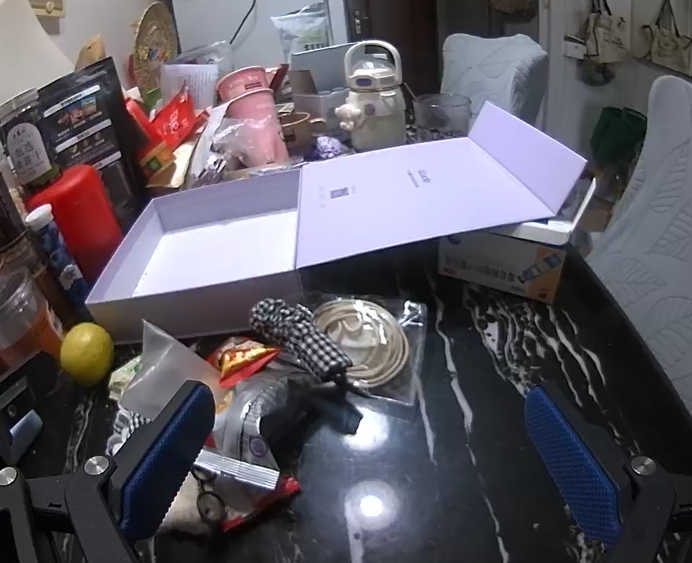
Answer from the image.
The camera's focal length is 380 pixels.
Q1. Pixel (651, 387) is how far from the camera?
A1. 0.219 m

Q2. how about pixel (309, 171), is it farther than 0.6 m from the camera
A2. no

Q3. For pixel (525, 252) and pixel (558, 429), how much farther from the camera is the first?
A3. 0.212 m

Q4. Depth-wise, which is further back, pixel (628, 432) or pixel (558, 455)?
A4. pixel (628, 432)

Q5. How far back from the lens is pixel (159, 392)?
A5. 0.210 m

